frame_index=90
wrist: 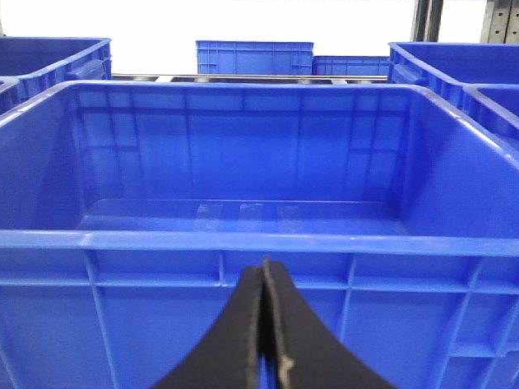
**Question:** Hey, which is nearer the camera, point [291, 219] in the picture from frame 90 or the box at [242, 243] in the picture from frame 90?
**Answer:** The box at [242, 243] in the picture from frame 90.

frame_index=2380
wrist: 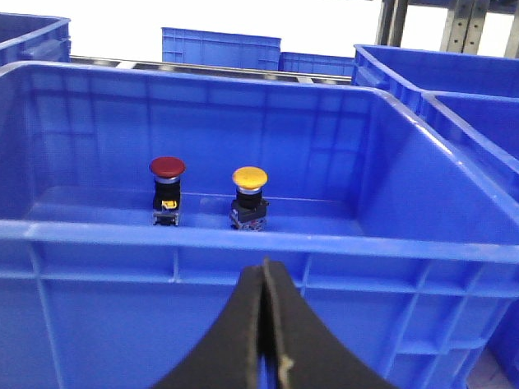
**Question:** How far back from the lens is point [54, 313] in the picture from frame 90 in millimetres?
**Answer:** 228 millimetres.

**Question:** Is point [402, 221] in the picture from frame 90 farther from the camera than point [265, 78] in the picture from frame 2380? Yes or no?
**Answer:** No.

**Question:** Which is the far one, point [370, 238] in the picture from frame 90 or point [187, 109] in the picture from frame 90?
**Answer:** Point [187, 109] in the picture from frame 90.

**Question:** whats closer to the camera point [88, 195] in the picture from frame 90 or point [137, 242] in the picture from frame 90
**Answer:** Point [137, 242] in the picture from frame 90.

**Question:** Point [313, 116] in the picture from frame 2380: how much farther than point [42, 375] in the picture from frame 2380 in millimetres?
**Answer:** 237 millimetres.

